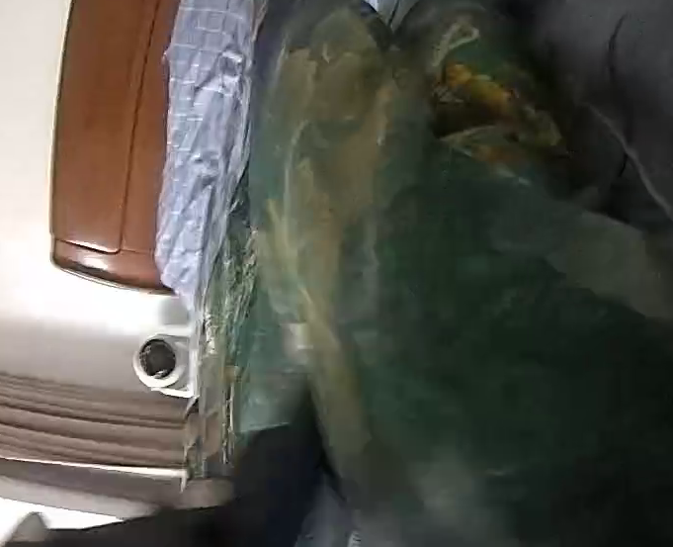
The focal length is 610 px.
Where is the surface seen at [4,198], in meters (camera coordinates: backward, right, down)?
(-2.074, -1.281, -0.241)

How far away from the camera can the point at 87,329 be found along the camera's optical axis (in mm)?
2475

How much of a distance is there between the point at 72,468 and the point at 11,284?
78.7 cm

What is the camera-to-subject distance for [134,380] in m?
2.676

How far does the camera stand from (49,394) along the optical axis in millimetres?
2554

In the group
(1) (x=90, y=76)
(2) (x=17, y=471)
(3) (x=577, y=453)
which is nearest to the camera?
(3) (x=577, y=453)

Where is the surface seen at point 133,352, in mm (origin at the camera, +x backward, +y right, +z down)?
(-2573, -896, 352)

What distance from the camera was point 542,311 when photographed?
0.258ft

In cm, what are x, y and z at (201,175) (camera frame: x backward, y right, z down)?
(-158.1, -36.3, -24.8)

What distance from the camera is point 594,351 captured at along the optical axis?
0.238 ft

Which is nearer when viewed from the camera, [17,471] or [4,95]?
[4,95]

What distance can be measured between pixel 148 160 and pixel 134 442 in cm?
124.5

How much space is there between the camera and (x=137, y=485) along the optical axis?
2.442 m

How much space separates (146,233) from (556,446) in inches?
83.76

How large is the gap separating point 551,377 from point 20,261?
2530 millimetres

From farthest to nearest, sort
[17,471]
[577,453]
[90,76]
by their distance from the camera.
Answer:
[17,471] > [90,76] > [577,453]

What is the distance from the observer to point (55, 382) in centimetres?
260.2

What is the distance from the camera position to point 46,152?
2.007m

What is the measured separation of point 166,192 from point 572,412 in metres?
1.781

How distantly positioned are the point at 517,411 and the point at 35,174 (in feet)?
7.549

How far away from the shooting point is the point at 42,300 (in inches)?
92.82

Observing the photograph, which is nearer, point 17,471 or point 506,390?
point 506,390
